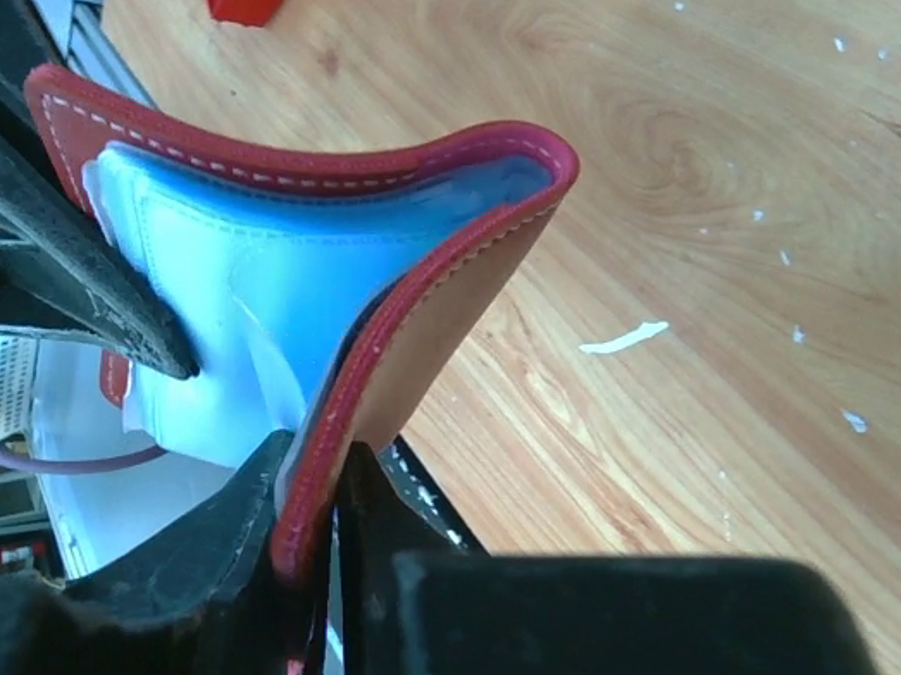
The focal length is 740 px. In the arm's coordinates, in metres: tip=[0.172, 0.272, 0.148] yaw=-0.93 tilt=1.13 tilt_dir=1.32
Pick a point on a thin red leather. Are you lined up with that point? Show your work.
Thin red leather: pixel (88, 117)
Where the gripper would land if lowered vertically: (682, 389)
Error right in the picture: about 0.016 m, ignoring height (the point only appears left of the landing spot because of the viewpoint)
Error up in the picture: about 0.055 m
Picture right, in the arm's axes = (cos(yaw), sin(yaw)) = (cos(-0.93), sin(-0.93)) = (0.598, -0.802)
Picture up, in the arm's axes = (-sin(yaw), cos(yaw)) = (0.802, 0.598)
Move = error right * picture right + error up * picture up = 0.016 * (0.598, -0.802) + 0.055 * (0.802, 0.598) = (0.054, 0.020) m
New position = tip + move = (0.172, 0.272) + (0.054, 0.020) = (0.226, 0.292) m
Length of the move = sqrt(0.054^2 + 0.020^2) = 0.058 m
Lined up (within 0.02 m)? 0.058 >= 0.02, so no
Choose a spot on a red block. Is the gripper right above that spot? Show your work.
Red block: pixel (240, 0)
Where the gripper would land if lowered vertically: (682, 389)
Error right in the picture: about -0.233 m
Error up in the picture: about 0.181 m
Picture right, in the arm's axes = (cos(yaw), sin(yaw)) = (cos(-0.93), sin(-0.93)) = (0.598, -0.802)
Picture up, in the arm's axes = (-sin(yaw), cos(yaw)) = (0.802, 0.598)
Move = error right * picture right + error up * picture up = -0.233 * (0.598, -0.802) + 0.181 * (0.802, 0.598) = (0.006, 0.295) m
New position = tip + move = (0.172, 0.272) + (0.006, 0.295) = (0.178, 0.567) m
Length of the move = sqrt(0.006^2 + 0.295^2) = 0.295 m
Lined up (within 0.02 m)? 0.295 >= 0.02, so no
